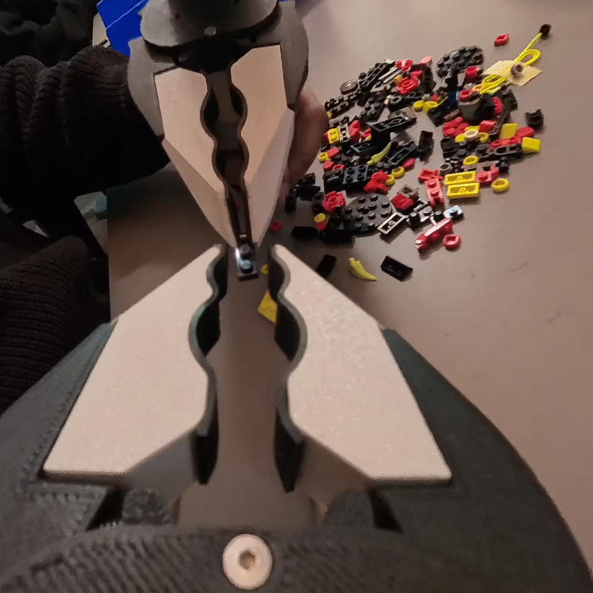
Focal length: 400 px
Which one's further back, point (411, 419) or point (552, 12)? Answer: point (552, 12)
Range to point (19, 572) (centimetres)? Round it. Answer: 5
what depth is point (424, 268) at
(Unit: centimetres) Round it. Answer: 23
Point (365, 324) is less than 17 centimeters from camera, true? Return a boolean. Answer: true
